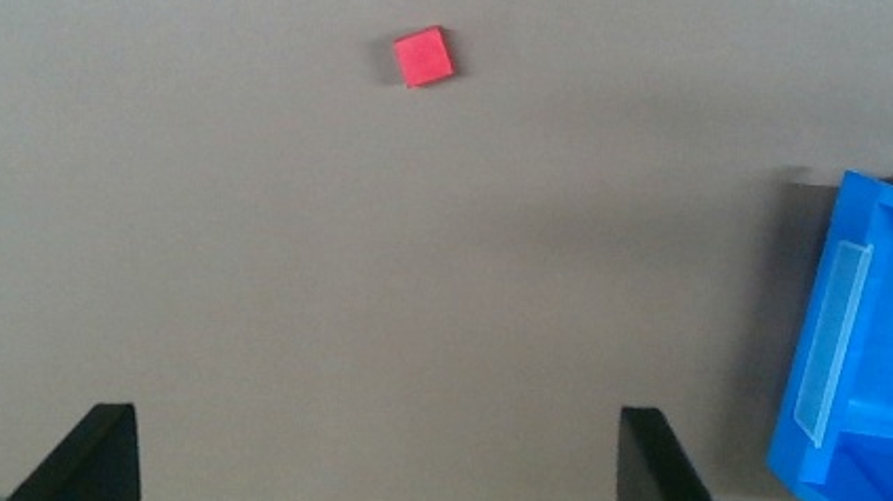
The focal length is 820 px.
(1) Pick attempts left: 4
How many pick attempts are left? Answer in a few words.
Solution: 4 pick attempts
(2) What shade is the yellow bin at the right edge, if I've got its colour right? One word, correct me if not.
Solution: Blue
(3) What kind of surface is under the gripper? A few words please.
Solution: Plain greyish-beige flat surface
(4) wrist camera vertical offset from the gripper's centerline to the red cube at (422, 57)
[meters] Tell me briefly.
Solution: 0.092 meters up in the tool frame.
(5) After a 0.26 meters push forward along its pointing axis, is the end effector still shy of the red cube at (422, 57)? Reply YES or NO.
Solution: YES.
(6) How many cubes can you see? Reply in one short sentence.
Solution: There is one cube.
